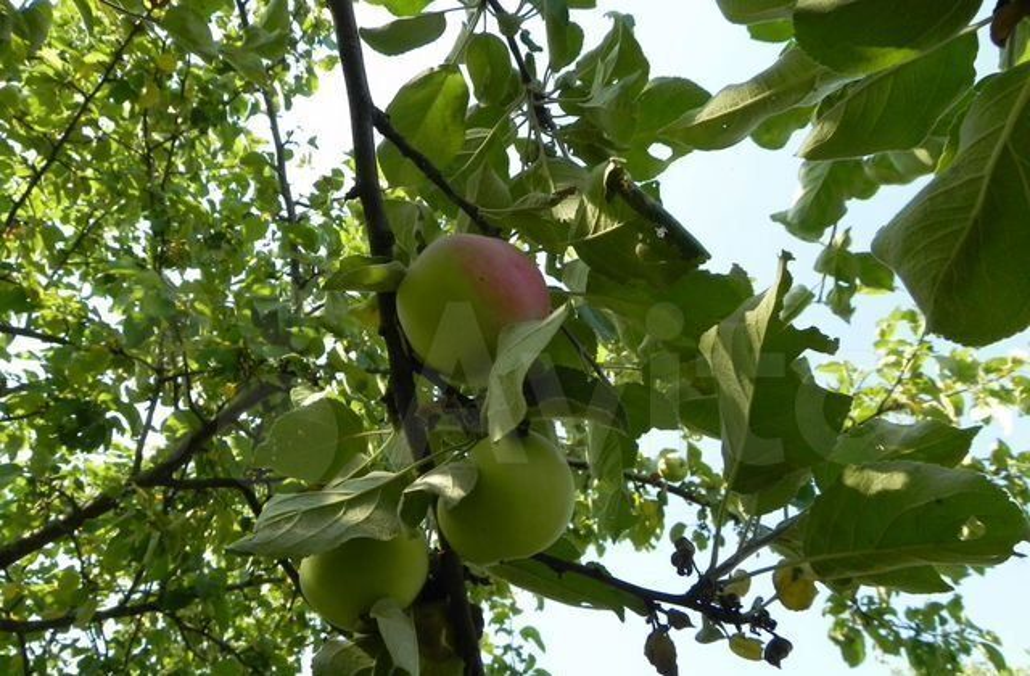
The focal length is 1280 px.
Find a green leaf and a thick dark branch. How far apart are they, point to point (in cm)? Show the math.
Green leaf: pixel (770, 393), depth ≈ 52.8 cm
Thick dark branch: pixel (655, 596), depth ≈ 55.8 cm
Difference in the image plane ≈ 10.0 cm
Depth difference = 55.8 - 52.8 = 3.0 cm
Distance = √(difference in the image plane² + depth difference²) = √(10.0² + 3.0²) = 10.4 cm
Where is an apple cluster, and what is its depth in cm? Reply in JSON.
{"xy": [506, 467], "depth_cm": 54.4}
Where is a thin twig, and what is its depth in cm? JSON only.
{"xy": [432, 173], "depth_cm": 65.5}
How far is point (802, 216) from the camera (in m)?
0.783
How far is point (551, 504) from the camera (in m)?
0.553
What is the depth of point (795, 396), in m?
0.530
